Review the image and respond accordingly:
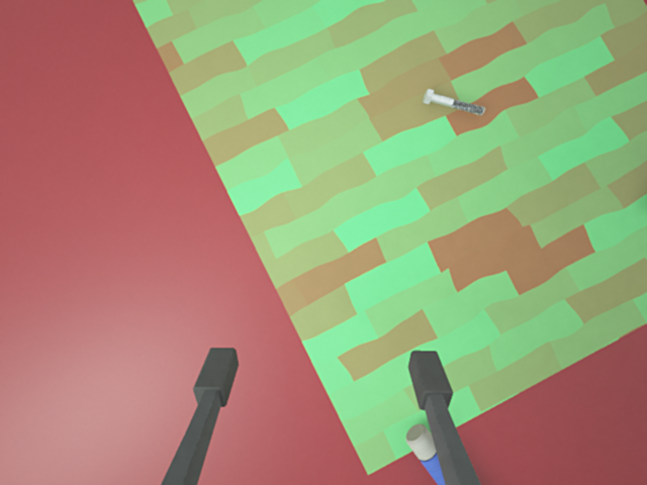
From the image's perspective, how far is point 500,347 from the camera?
179 mm

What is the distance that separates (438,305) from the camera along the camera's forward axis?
18.1 centimetres

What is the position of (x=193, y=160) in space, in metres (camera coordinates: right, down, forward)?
(-0.080, -0.051, 0.187)

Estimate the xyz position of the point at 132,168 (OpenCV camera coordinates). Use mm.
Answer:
(-117, -46, 186)

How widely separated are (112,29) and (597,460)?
39.2cm

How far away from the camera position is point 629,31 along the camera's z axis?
0.19 meters

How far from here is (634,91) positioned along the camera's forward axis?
191 mm

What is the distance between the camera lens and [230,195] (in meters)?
0.18

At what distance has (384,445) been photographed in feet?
0.57

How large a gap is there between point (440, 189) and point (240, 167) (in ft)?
0.41

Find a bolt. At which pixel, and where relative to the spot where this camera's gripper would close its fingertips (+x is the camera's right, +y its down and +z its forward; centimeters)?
[452, 103], offset (7.8, -12.7, 7.1)

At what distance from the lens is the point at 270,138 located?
0.19m

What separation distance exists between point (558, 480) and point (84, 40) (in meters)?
0.39

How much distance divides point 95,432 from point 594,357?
29.5cm

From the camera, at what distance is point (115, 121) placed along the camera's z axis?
188mm
